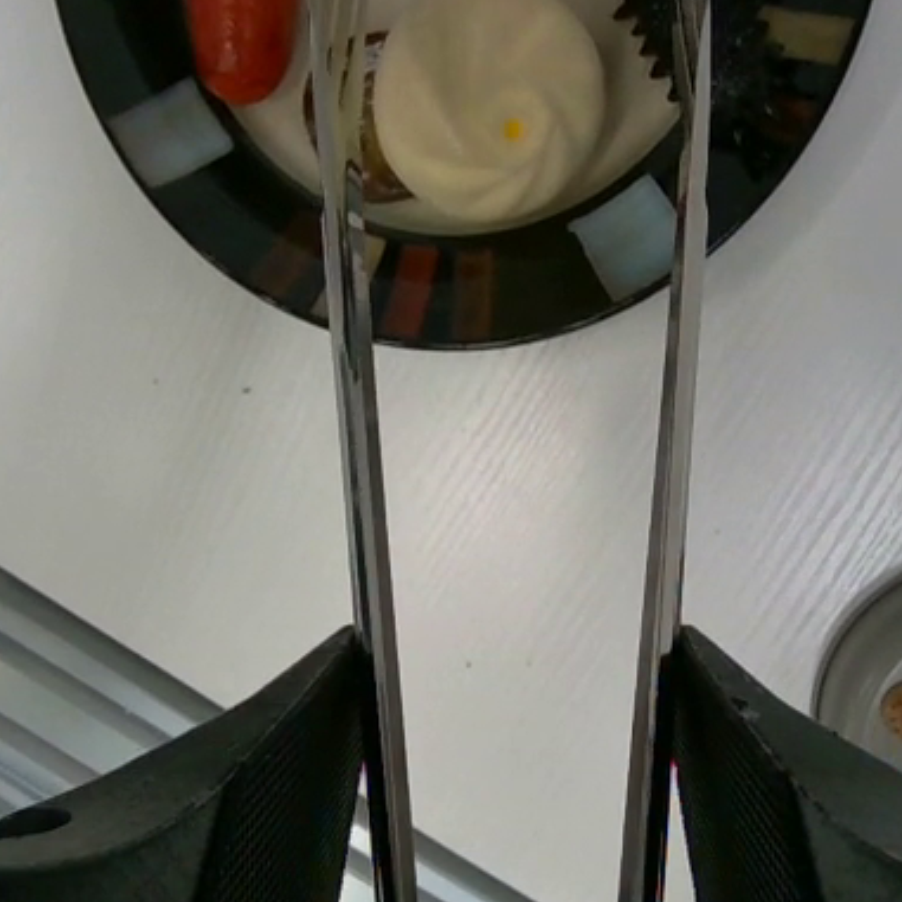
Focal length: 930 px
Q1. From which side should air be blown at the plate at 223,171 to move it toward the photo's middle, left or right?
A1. Left.

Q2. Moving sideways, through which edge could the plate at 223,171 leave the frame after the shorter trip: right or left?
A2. Left.

